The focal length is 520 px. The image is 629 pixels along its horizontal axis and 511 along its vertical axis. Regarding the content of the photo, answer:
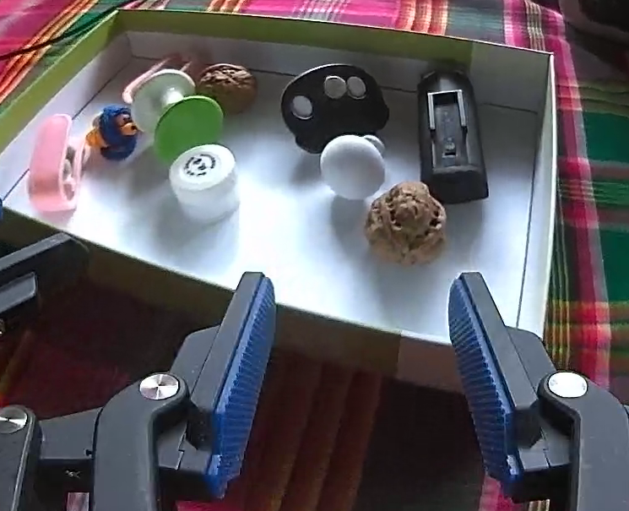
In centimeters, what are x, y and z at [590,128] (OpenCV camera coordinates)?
(13.2, -5.6, 21.8)

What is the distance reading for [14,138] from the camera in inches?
8.71

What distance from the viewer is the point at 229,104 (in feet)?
0.756

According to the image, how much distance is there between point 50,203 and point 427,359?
163 mm

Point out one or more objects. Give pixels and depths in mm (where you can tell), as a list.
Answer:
- white knob (350,167): 193 mm
- shallow green-rimmed white box (539,182)
- green-and-white spool (178,106): 202 mm
- white cap (204,182): 195 mm

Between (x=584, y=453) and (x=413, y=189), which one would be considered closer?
(x=584, y=453)

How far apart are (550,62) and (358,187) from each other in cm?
10.0

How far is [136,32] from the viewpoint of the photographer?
0.886ft

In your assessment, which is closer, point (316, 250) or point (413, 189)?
point (413, 189)

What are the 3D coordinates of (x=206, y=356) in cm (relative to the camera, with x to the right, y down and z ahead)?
(-2.0, 1.9, 9.4)

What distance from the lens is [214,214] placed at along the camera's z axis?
20.4 cm

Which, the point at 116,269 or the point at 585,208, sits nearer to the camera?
the point at 116,269

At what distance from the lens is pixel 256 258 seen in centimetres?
19.6

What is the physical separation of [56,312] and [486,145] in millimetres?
194

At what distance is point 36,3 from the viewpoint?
0.365 meters

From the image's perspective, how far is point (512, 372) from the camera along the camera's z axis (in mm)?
83

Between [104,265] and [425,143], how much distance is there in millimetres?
130

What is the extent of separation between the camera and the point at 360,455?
0.151 meters
